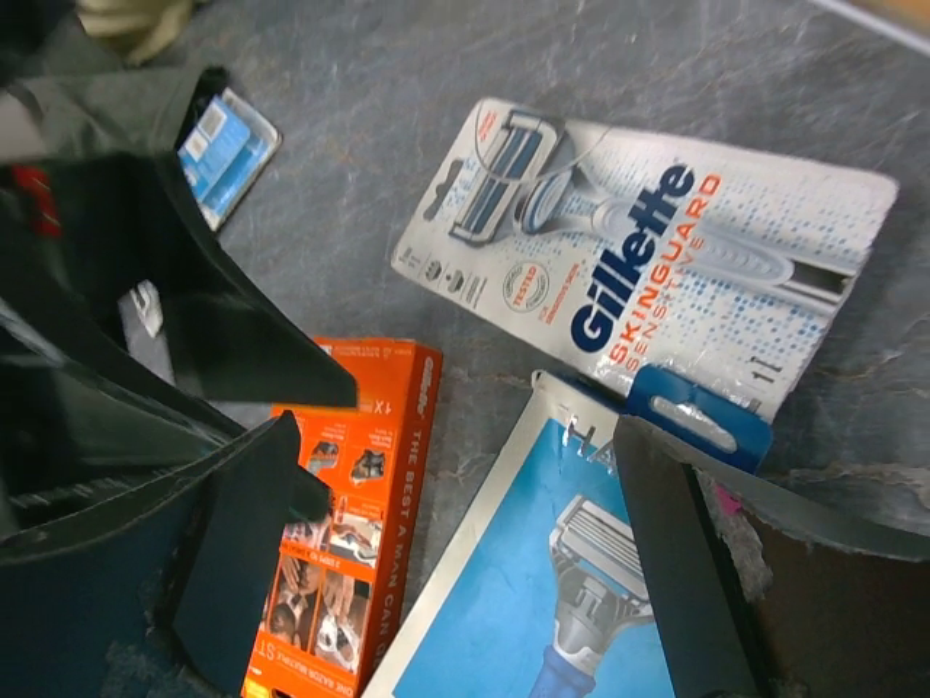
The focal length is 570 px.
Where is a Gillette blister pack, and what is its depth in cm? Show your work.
Location: (621, 247)
Edge pixels: (613, 388), (661, 135)
Size in the image = sqrt((661 - 613)^2 + (388 - 135)^2) = 258 px
Actual size ≈ 10.8 cm
Depth = focal length * actual size / size in the image = 570 * 10.8 / 258 = 23.9 cm
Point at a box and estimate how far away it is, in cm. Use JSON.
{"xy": [330, 618], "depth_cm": 26.7}
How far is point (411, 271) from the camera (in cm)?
29.7
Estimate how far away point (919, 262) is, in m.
0.20
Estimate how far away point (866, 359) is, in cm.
19.7
